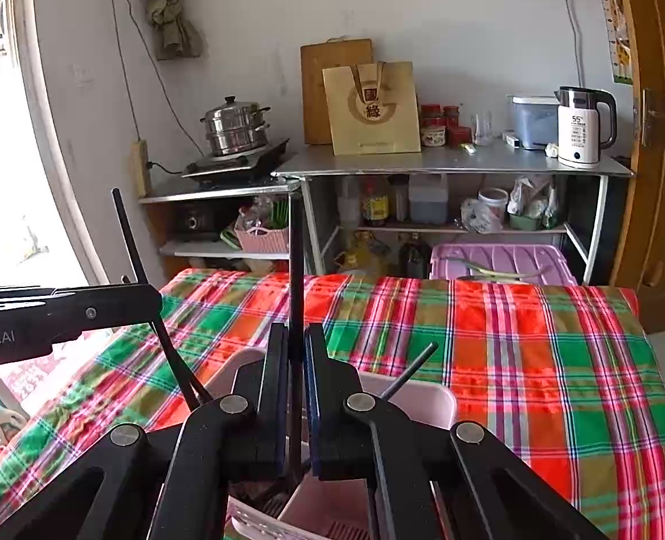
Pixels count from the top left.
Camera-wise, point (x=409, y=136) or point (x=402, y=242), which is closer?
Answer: point (x=409, y=136)
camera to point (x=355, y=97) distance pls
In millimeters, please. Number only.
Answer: 1079
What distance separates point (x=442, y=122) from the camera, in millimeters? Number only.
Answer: 1217
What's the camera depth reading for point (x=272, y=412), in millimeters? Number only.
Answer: 79
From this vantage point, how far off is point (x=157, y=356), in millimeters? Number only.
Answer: 430
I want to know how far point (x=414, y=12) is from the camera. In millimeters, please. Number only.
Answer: 1083
